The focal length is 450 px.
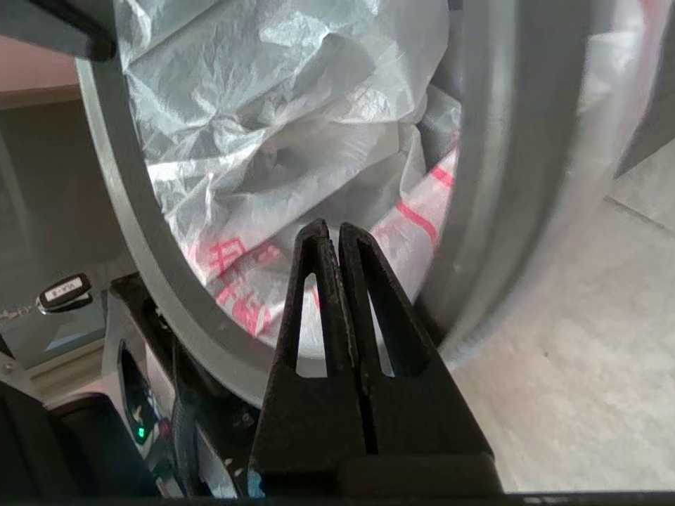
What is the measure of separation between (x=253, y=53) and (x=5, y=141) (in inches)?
28.30

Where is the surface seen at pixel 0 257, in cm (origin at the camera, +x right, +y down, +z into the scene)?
(-67.1, 0.9, 84.5)

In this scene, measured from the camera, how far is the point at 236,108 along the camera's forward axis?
0.236m

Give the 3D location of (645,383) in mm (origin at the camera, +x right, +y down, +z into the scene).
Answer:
(226, 96, 350)

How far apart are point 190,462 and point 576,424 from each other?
357 millimetres

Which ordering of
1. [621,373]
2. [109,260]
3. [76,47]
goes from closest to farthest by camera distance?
[76,47] < [621,373] < [109,260]

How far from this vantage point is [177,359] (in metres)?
0.429

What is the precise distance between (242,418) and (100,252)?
2.484ft

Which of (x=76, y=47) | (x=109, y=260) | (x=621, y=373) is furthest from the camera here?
(x=109, y=260)

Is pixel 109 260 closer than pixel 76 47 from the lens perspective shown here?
No

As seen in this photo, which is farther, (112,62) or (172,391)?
(172,391)

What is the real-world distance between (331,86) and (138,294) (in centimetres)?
35.3

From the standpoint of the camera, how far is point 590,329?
364mm

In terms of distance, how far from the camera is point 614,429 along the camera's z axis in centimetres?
38.1

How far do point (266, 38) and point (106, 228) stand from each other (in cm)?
88.2

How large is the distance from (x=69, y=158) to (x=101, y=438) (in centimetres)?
57.3

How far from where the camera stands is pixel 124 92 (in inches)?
9.35

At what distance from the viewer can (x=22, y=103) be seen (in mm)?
651

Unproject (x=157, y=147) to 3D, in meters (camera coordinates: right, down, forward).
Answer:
(-0.100, -0.058, 0.242)

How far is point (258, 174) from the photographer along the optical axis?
0.243 m

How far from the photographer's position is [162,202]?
0.796 feet

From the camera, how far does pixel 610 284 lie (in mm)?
341

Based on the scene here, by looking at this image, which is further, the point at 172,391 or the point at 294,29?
the point at 172,391
